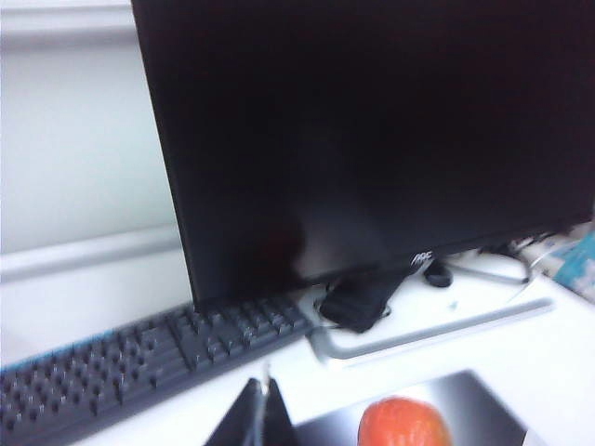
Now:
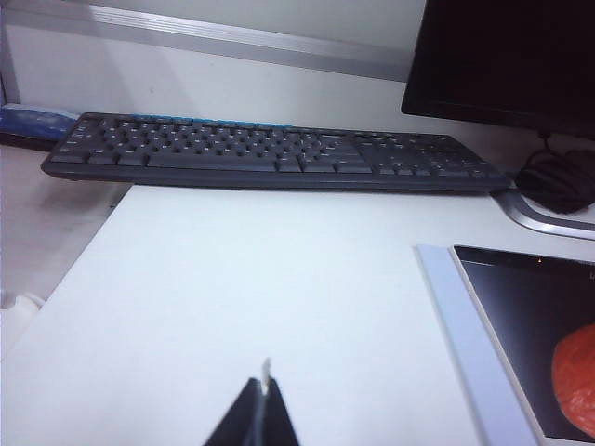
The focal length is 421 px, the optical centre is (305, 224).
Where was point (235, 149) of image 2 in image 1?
[50, 400]
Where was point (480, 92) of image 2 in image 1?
[255, 278]
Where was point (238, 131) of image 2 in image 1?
[54, 367]
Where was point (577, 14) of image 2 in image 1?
[304, 207]
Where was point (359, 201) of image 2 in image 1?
[184, 404]
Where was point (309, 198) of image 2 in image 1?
[134, 425]
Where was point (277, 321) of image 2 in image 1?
out of view
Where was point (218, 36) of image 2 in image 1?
[15, 264]
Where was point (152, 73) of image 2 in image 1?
out of view
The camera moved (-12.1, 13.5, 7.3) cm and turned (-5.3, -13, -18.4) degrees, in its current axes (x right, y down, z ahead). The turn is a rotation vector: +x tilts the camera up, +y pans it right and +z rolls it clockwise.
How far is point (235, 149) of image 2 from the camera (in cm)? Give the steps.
Same point in image 1: (50, 400)
Lens distortion: small
With the camera's turn undone = (50, 400) rotated by (5.3, 13, 18.4) degrees = (140, 277)
Parallax in y = 277 − 149 = 128 px
Pixels from centre = 277 − 224 = 53 px
Depth = (focal length × move down − pixels from centre × move ahead) ÷ parallax = (421 × 13.5 − 53 × 7.3) ÷ 128 = (5683.5 − 386.9) ÷ 128 = 5296.6 ÷ 128 = 41.4 cm
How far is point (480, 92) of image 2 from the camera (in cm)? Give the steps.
Same point in image 1: (255, 278)
Lens distortion: small
With the camera's turn undone = (255, 278) rotated by (5.3, 13, 18.4) degrees = (341, 236)
Parallax in y = 236 − 92 = 144 px
Pixels from centre = 236 − 224 = 12 px
Depth = (focal length × move down − pixels from centre × move ahead) ÷ parallax = (421 × 13.5 − 12 × 7.3) ÷ 144 = (5683.5 − 87.6) ÷ 144 = 5595.9 ÷ 144 = 38.9 cm
